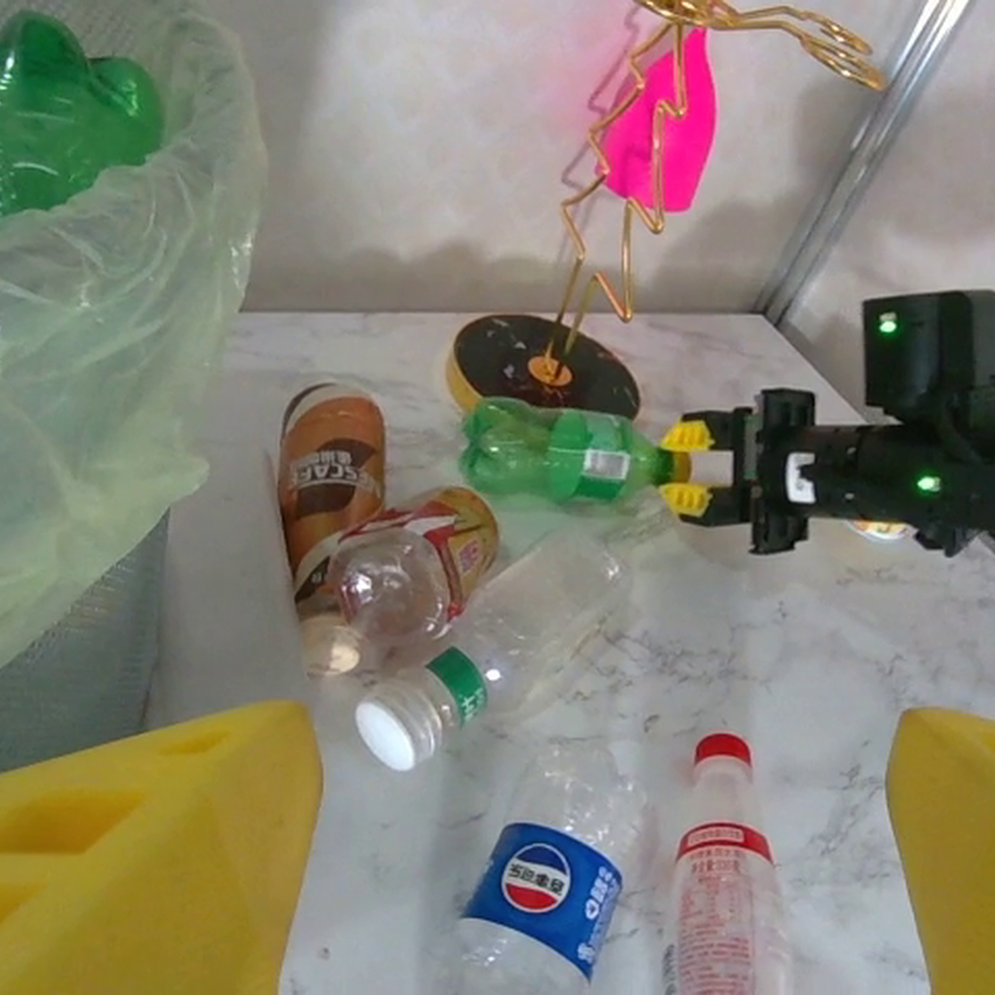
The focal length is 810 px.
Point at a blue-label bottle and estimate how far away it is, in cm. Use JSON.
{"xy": [542, 894], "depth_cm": 31.0}
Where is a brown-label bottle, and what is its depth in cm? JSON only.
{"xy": [332, 477], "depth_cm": 42.9}
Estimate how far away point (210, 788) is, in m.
0.072
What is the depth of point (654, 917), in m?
0.377
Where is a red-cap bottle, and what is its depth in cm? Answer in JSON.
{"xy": [724, 882], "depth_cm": 34.9}
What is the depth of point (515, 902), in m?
0.307
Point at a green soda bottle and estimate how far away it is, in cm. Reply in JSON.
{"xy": [560, 455], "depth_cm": 51.1}
